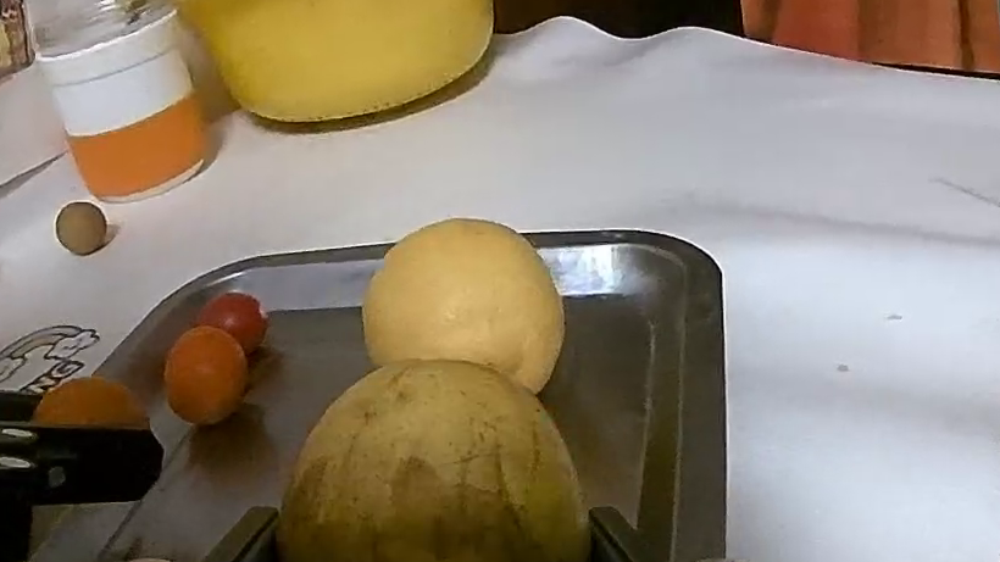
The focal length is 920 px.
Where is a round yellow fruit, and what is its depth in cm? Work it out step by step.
Position in the image: (460, 290)
Edges: (371, 282), (563, 317)
Size in pixels = sqrt((563 - 371)**2 + (317 - 282)**2) = 195 px
Real size ~ 5.3 cm
Distance from the camera = focal length * real size / size in pixels = 920 * 5.3 / 195 = 25.0 cm
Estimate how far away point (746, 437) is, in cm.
23.1
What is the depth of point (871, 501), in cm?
19.9
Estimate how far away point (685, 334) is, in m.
0.25
